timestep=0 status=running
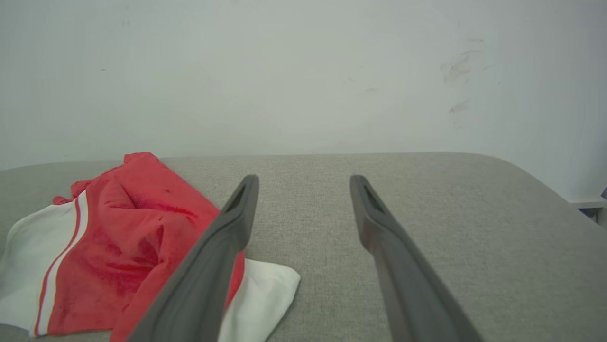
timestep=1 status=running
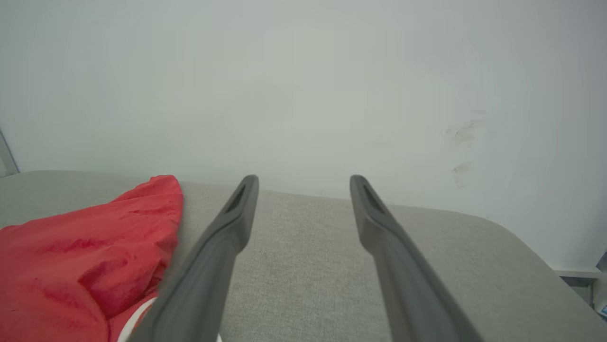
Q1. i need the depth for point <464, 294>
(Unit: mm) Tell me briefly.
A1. About 259 mm from the camera.

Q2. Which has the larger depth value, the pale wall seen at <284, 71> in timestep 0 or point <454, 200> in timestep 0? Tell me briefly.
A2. Probably the pale wall seen at <284, 71> in timestep 0.

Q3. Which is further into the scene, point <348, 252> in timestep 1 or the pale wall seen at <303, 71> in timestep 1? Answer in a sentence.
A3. My answer is the pale wall seen at <303, 71> in timestep 1.

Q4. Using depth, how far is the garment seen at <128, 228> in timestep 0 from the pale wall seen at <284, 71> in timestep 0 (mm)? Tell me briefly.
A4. About 447 mm apart.

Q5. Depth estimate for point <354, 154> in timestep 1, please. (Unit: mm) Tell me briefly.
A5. Somewhere near 606 mm.

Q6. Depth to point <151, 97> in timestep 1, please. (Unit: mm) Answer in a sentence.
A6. It's about 615 mm away.

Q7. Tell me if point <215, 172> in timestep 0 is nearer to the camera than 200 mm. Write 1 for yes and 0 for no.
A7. 0

